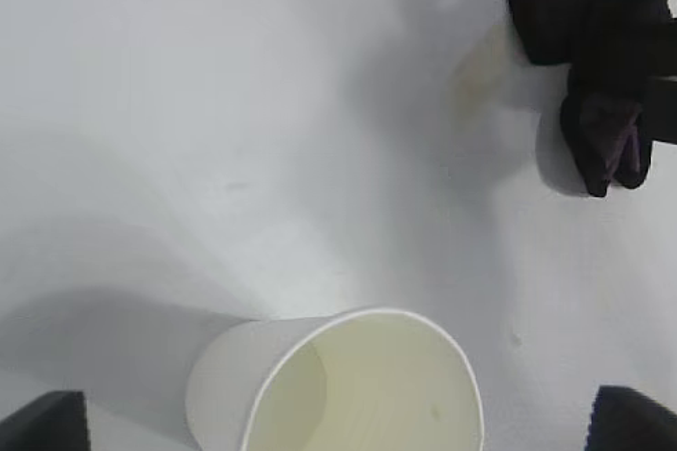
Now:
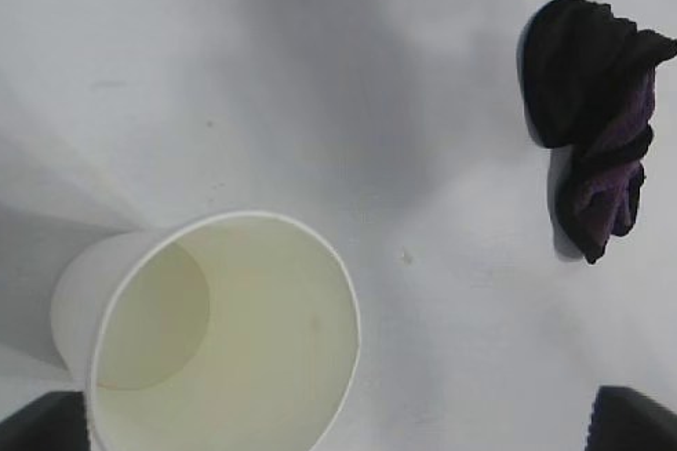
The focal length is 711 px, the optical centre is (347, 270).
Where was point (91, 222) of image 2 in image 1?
[222, 311]
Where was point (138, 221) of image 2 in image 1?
[263, 309]
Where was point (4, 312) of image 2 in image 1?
[146, 396]
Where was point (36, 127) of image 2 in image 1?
[178, 227]
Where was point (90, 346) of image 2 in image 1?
[240, 440]
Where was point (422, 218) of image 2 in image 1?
[529, 299]
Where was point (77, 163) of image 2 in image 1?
[212, 257]
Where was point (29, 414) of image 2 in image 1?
on the gripper
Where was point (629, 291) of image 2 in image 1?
out of view
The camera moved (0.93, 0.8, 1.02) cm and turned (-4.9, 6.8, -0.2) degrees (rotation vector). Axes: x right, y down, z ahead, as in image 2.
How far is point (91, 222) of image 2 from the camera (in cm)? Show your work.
Same point in image 1: (222, 311)
Lens distortion: small
Without the rotation = (222, 311) rotated by (4.9, -6.8, 0.2) degrees = (133, 250)
Shift in x = 133 - 91 = 42 px
Pixels from centre = 133 - 347 = -214 px
Depth = (focal length × move right - pixels from centre × move ahead) / shift = (711 × 0.93 - (-214) × 1.02) / 42 = (661.23 - (-218.28)) / 42 = 879.51 / 42 = 20.9 cm
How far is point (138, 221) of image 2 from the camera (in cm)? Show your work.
Same point in image 1: (263, 309)
Lens distortion: small
Without the rotation = (263, 309) rotated by (4.9, -6.8, 0.2) degrees = (176, 248)
Shift in x = 176 - 138 = 38 px
Pixels from centre = 176 - 347 = -171 px
Depth = (focal length × move right - pixels from centre × move ahead) / shift = (711 × 0.93 - (-171) × 1.02) / 38 = (661.23 - (-174.42)) / 38 = 835.65 / 38 = 22.0 cm
